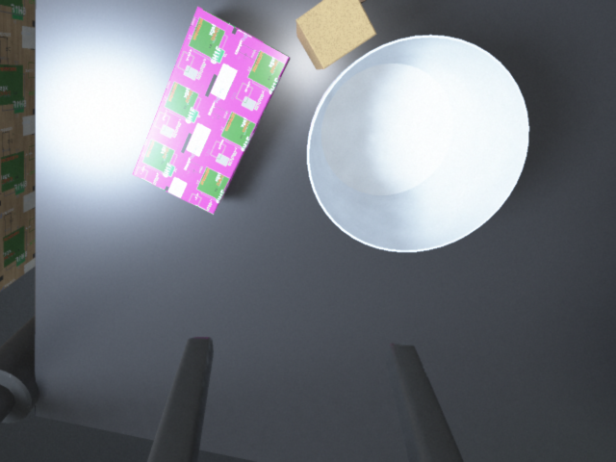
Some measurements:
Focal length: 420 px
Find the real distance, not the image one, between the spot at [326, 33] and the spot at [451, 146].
0.21 m
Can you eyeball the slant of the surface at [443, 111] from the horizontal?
0°
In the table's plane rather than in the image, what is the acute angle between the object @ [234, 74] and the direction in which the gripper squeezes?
65°
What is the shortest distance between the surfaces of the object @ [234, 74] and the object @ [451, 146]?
0.04 m
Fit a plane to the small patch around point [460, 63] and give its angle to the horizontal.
83°
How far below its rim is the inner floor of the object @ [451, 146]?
0.11 m
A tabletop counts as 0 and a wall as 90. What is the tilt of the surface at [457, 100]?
77°
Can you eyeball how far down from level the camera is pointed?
69°
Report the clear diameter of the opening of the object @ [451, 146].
0.16 m
